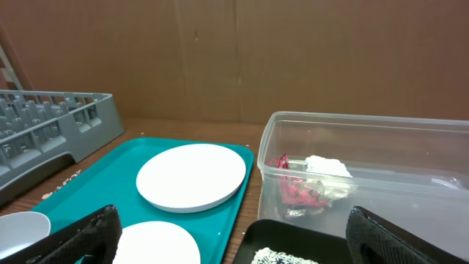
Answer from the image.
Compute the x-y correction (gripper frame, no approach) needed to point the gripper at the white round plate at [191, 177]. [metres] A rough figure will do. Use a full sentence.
It's 0.07 m left and 0.18 m down in the gripper's frame.
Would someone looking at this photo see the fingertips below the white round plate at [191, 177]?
Yes.
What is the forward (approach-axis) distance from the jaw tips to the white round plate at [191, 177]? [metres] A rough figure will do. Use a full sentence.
For the fingertips to be even with the white round plate at [191, 177], the arm must advance 0.27 m.
